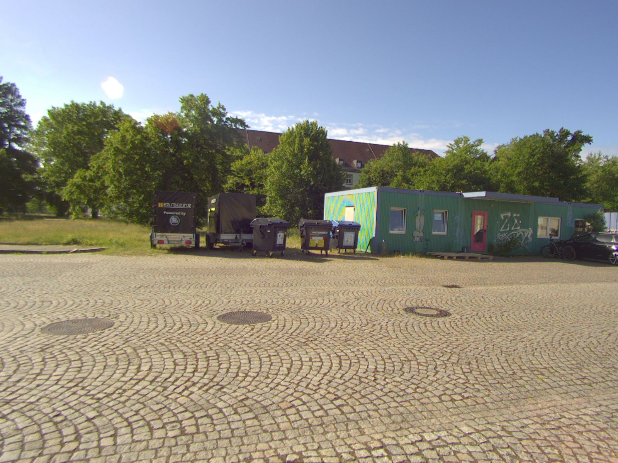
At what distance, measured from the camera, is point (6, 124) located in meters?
73.8

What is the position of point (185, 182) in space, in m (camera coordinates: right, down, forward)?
(-10.27, -3.92, 31.79)

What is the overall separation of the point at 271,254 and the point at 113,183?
69.6ft

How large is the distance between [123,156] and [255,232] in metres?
28.3

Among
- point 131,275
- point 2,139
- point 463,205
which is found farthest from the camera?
point 2,139

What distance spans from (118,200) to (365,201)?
2329 centimetres

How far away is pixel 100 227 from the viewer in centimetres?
2130

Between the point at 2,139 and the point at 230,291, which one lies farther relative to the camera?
the point at 2,139

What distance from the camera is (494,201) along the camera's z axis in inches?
786

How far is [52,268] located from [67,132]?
52.6 meters

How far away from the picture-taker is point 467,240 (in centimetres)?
1945

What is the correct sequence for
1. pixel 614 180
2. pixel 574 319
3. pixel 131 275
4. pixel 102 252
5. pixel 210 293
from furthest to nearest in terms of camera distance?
pixel 614 180, pixel 102 252, pixel 131 275, pixel 210 293, pixel 574 319

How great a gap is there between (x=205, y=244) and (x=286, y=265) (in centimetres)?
673

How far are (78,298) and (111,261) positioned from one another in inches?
216

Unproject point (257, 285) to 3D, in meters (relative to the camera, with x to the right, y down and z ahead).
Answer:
(-1.20, 1.22, 8.92)

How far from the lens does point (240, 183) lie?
6043cm

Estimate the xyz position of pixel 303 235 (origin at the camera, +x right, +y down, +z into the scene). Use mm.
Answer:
(-247, 175, 15714)

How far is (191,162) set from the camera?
3184 centimetres

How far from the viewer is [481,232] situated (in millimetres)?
19766

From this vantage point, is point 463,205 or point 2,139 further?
point 2,139

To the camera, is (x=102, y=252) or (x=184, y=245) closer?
(x=102, y=252)

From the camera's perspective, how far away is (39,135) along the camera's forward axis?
56.8 m

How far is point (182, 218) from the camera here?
15.2 meters
